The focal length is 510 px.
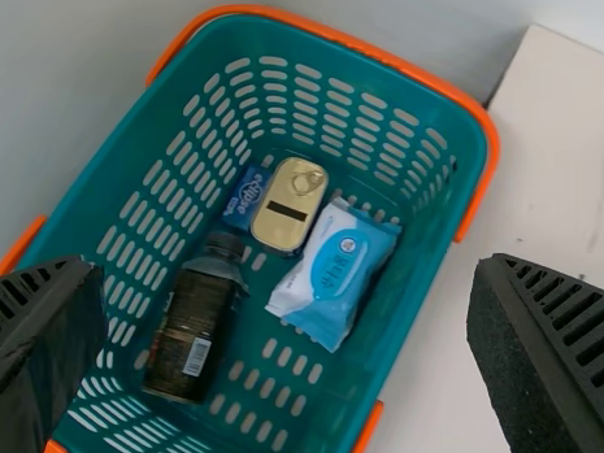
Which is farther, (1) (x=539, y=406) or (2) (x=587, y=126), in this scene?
(2) (x=587, y=126)

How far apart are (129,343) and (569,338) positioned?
1.626 feet

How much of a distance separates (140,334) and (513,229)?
37.8 centimetres

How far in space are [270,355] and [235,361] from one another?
0.120ft

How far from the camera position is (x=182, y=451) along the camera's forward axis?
43.0cm

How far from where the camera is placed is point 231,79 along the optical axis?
0.484 meters

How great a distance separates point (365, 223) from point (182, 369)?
0.228 meters

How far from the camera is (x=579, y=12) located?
456 mm

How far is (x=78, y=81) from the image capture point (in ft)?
1.662

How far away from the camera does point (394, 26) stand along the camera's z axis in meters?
0.586

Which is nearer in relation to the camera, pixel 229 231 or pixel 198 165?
pixel 198 165

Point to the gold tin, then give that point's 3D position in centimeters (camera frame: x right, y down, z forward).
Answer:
(291, 205), at (-1.0, -2.2, 53.1)

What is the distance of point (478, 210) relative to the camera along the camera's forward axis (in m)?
0.430

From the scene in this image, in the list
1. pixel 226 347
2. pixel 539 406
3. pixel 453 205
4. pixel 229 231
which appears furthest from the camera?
pixel 229 231

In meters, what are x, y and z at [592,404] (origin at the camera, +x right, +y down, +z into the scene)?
(0.041, 0.025, 0.070)

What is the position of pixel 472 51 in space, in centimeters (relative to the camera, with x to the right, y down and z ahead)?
(19.1, -19.7, 55.9)

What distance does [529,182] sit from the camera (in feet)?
1.439

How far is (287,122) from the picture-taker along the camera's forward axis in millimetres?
562

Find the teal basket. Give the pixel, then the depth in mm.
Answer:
(409, 291), 353 mm
